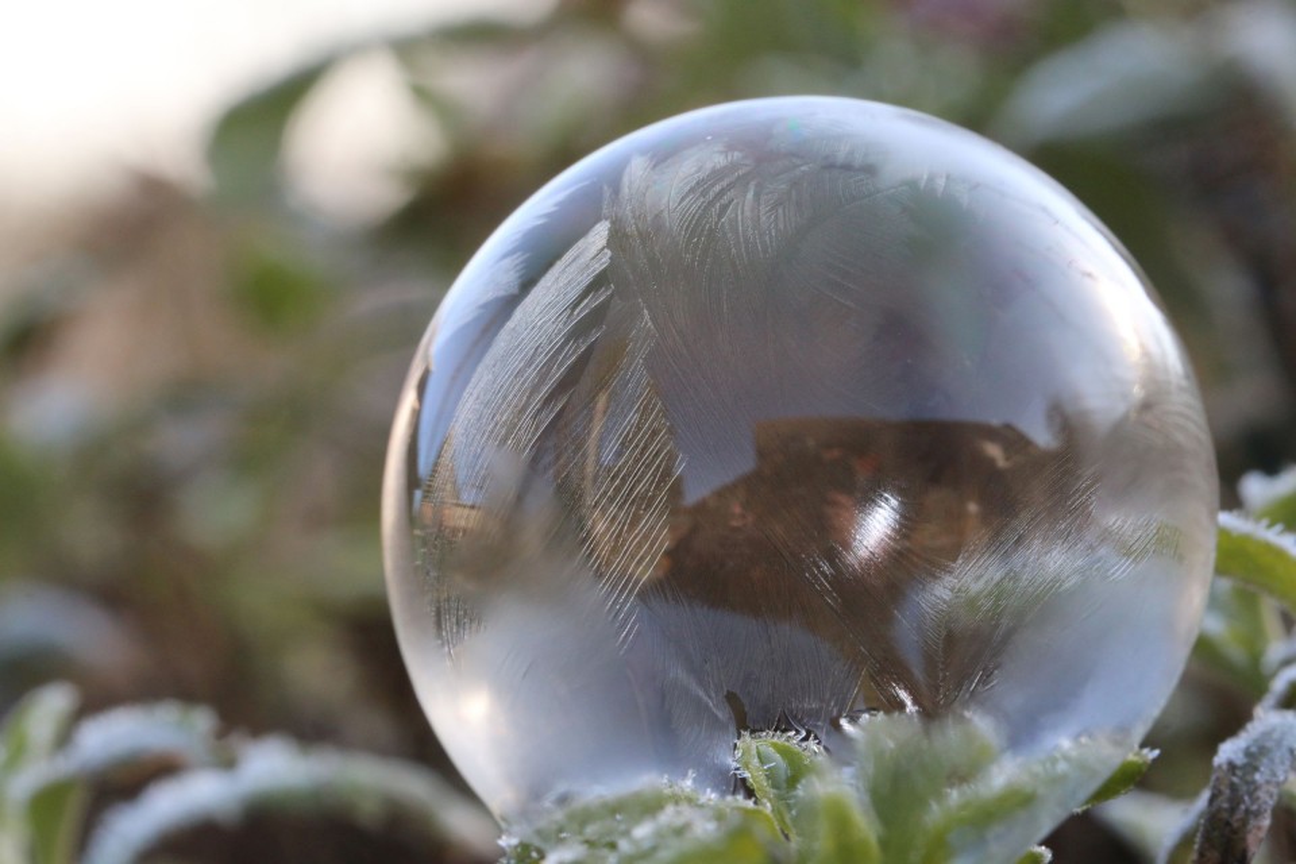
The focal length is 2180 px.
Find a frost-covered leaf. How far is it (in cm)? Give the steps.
Location: (127, 743)
Opposite edges: (14, 780), (216, 721)
Size in pixels = sqrt((216 - 14)^2 + (780 - 721)^2) = 210 px
Physical size ≈ 2.0 cm
Depth = focal length * physical size / size in pixels = 2180 * 2.0 / 210 = 20.8 cm
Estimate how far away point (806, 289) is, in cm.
15.7
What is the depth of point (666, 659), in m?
0.154
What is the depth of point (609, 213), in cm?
16.3
